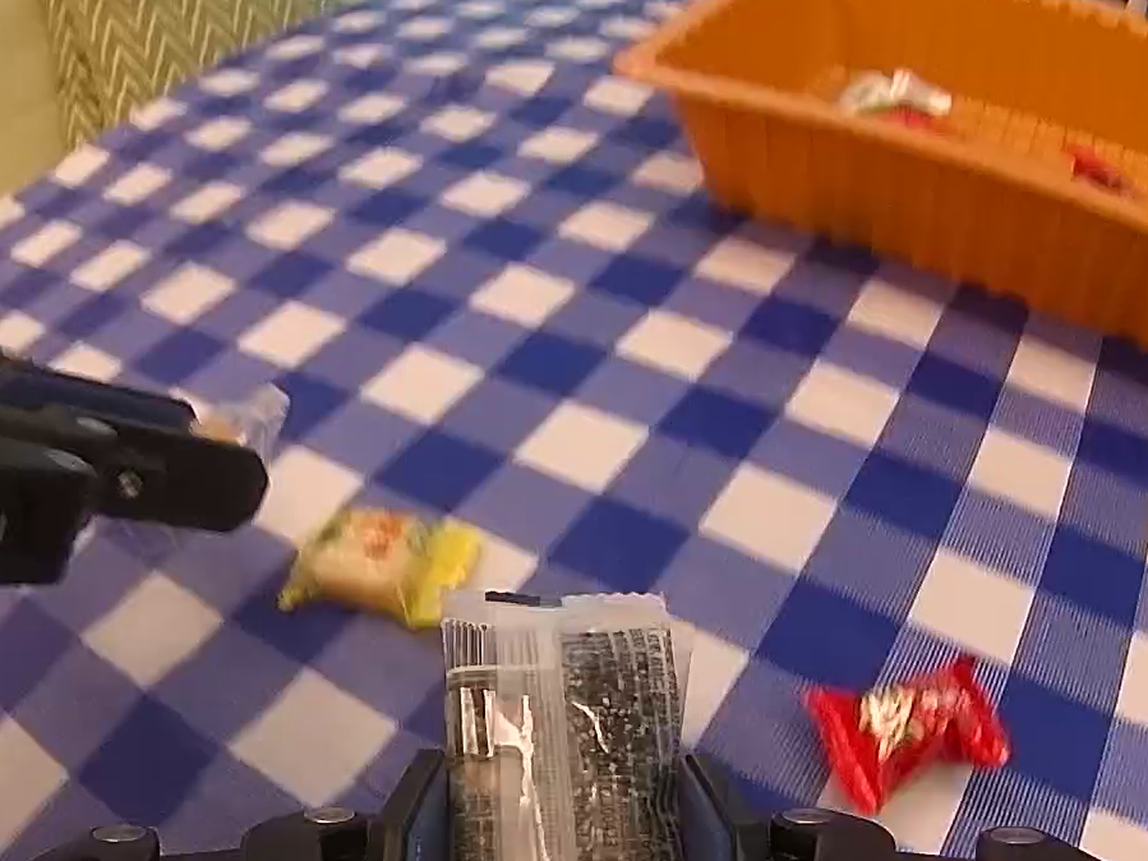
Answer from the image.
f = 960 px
How long is the yellow-green snack @ (383, 563)?
A: 8 centimetres
B: 4 centimetres
B
distance from camera to the zigzag cushion @ (160, 1)?
A: 102 centimetres
B: 215 centimetres
A
what depth is the red candy @ (907, 726) at
A: 73 centimetres
B: 18 centimetres
C: 148 centimetres
D: 36 centimetres
B
